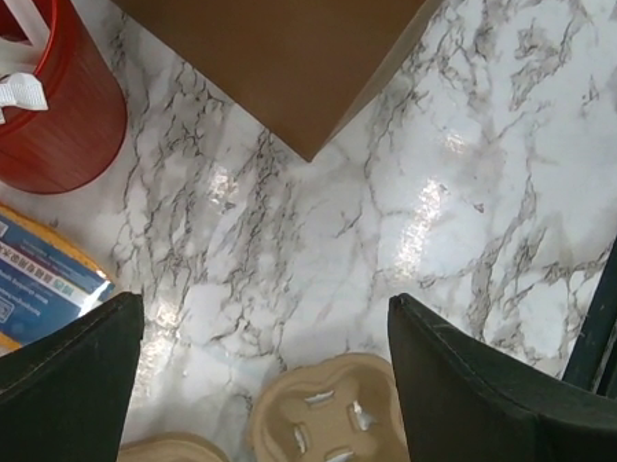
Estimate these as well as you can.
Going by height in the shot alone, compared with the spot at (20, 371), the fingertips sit higher.
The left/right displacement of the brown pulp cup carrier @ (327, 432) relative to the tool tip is 3.5 cm right.
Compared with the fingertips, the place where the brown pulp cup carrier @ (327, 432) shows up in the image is lower.
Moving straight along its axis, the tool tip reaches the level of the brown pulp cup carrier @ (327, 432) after 5.5 cm.
